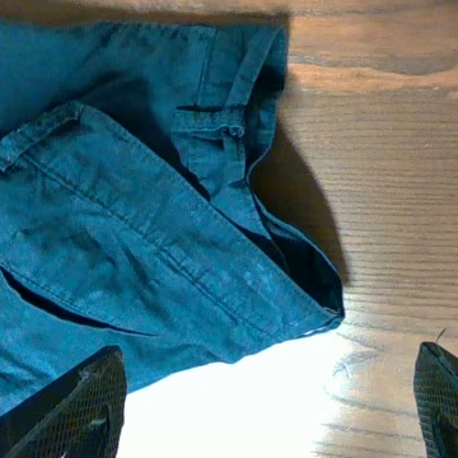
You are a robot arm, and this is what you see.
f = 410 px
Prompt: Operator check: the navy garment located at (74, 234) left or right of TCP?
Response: left

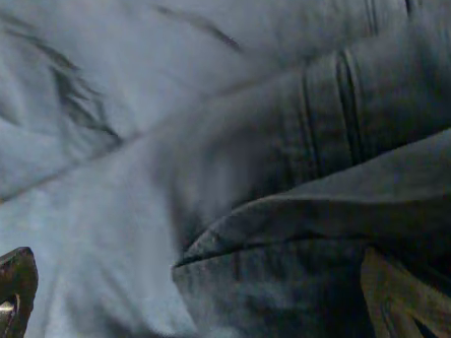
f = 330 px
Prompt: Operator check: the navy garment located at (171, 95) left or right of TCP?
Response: left

